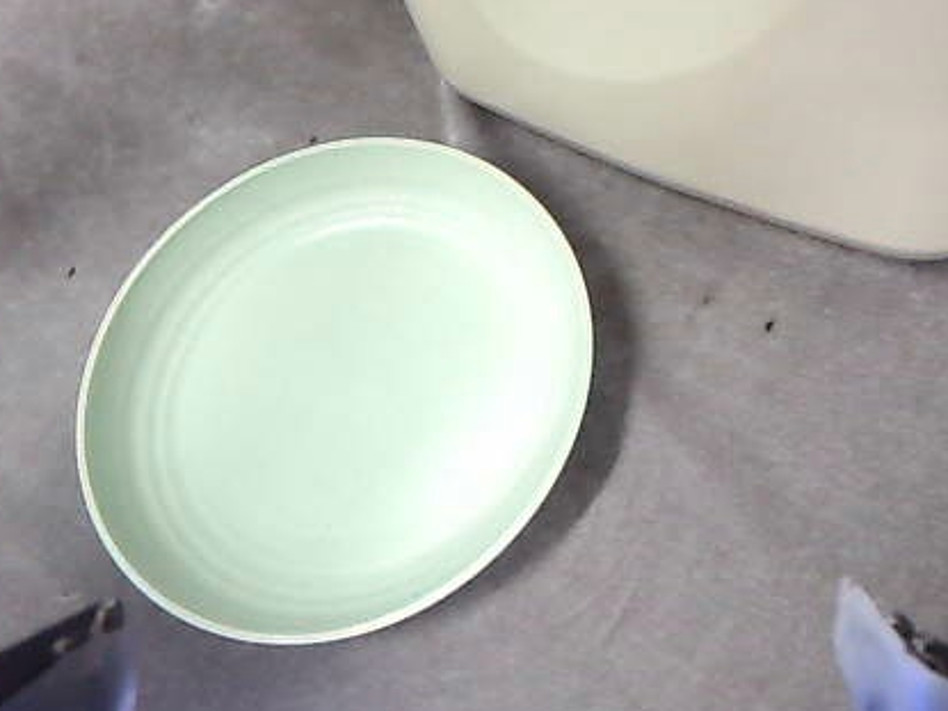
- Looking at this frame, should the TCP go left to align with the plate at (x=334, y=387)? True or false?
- true
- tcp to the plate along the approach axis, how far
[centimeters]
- 25.5 cm
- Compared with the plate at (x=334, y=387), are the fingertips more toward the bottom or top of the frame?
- bottom
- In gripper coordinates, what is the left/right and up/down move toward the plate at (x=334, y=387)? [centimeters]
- 6.0 cm to the left, 5.4 cm down
